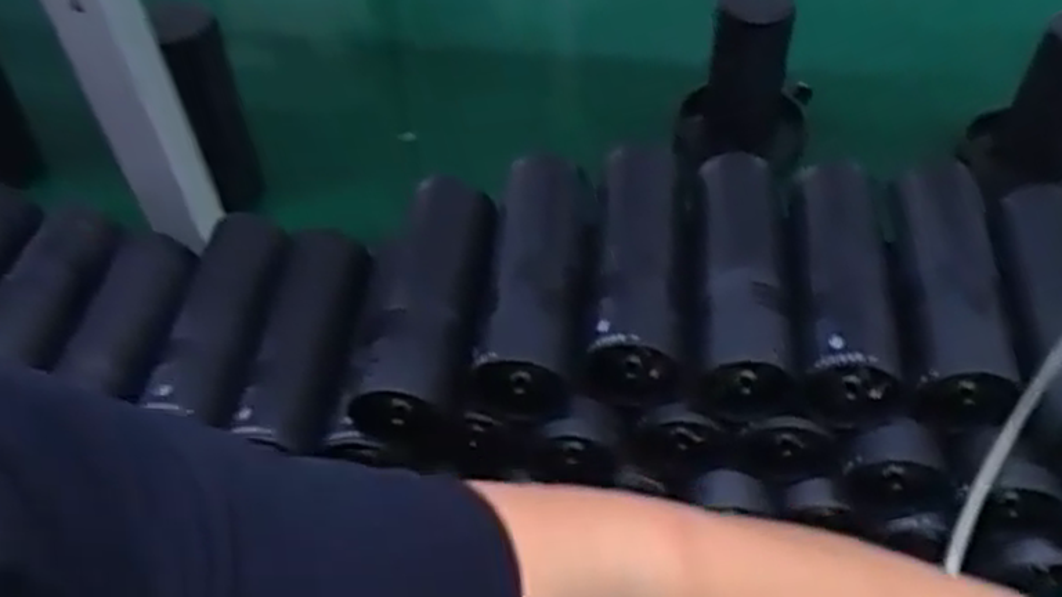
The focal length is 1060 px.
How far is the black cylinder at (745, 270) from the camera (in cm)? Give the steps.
Endpoints: (746, 154), (745, 421)
Actual size ≈ 15.3 cm
Apparent size = √((746 − 745)² + (421 − 154)²) = 267 px
Depth = focal length × actual size ÷ apparent size = 1060 × 15.3 ÷ 267 = 60.7 cm
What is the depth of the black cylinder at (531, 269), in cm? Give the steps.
Endpoints: (561, 158), (513, 414)
Actual size ≈ 14.7 cm
Apparent size = √((561 − 513)² + (414 − 158)²) = 260 px
Depth = focal length × actual size ÷ apparent size = 1060 × 14.7 ÷ 260 = 59.9 cm
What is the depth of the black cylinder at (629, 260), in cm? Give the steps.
Endpoints: (634, 146), (634, 405)
Actual size ≈ 15.0 cm
Apparent size = 405 − 146 = 259 px
Depth = focal length × actual size ÷ apparent size = 1060 × 15.0 ÷ 259 = 61.4 cm
